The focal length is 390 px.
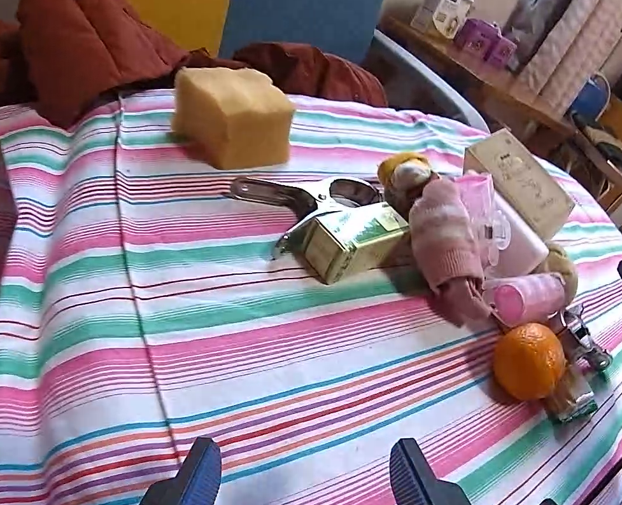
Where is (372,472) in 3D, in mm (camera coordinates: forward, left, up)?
(161, -30, -102)

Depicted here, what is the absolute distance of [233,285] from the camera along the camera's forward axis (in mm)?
215

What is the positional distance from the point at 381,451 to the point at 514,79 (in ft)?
4.766

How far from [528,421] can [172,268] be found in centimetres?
24.5

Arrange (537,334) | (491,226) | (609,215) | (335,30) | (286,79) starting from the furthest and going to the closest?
(609,215)
(335,30)
(286,79)
(491,226)
(537,334)

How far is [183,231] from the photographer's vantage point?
23.2 centimetres

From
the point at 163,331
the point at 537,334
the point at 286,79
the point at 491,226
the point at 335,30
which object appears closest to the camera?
the point at 163,331

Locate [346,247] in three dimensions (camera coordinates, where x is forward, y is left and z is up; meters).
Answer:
(0.224, -0.020, 0.003)

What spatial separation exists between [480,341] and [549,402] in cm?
6.9

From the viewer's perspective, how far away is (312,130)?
379mm

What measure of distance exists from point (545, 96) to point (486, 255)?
1.490m

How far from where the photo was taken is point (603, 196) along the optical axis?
64.86 inches

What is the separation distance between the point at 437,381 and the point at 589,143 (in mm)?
1711

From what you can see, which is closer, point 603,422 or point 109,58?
point 603,422

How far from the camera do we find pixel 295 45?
17.81 inches

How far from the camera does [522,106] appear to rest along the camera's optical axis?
0.917m

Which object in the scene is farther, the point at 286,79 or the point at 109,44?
the point at 286,79

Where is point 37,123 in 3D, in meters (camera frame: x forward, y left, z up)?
(0.282, 0.242, 0.135)

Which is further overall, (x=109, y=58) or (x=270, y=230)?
(x=109, y=58)

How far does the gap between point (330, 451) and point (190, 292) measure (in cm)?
10.9

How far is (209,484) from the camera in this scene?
0.090m

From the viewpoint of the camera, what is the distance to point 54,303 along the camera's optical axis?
17.2cm

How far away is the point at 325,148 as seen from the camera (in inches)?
14.21
